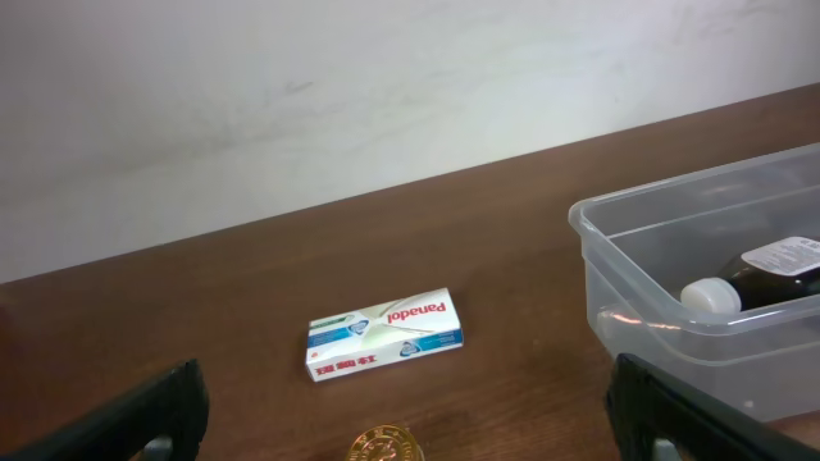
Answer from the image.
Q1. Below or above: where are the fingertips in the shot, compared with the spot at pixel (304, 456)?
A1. Above.

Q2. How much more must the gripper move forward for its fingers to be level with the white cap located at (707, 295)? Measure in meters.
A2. 0.163 meters.

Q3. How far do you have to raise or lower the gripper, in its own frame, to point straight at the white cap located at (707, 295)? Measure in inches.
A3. 3.6 inches down.

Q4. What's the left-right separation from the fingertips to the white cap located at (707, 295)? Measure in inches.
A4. 8.0 inches right.

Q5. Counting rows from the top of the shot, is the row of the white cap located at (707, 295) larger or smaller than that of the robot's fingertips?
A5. Smaller.

